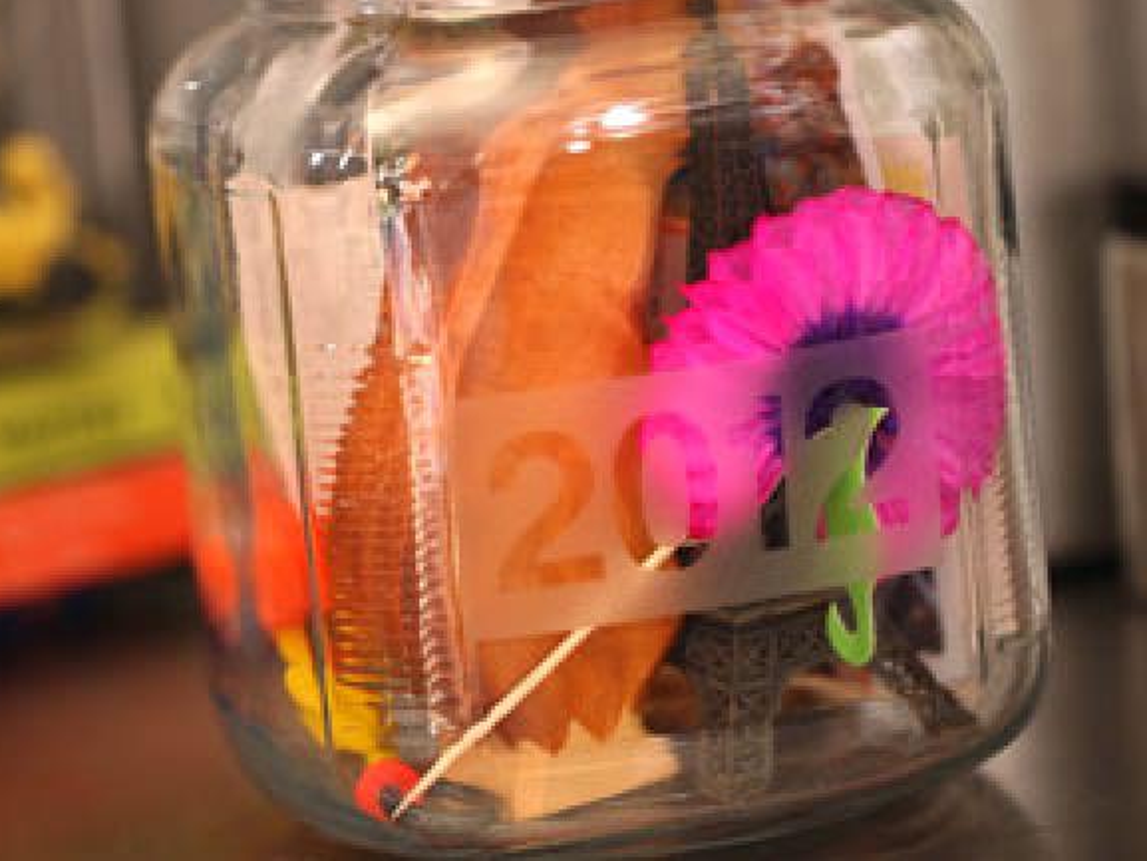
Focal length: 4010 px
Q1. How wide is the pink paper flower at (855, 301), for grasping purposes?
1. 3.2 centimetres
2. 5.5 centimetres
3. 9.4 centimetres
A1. 2

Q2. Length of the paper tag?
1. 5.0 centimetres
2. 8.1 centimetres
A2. 2

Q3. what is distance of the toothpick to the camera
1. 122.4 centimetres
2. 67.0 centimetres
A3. 2

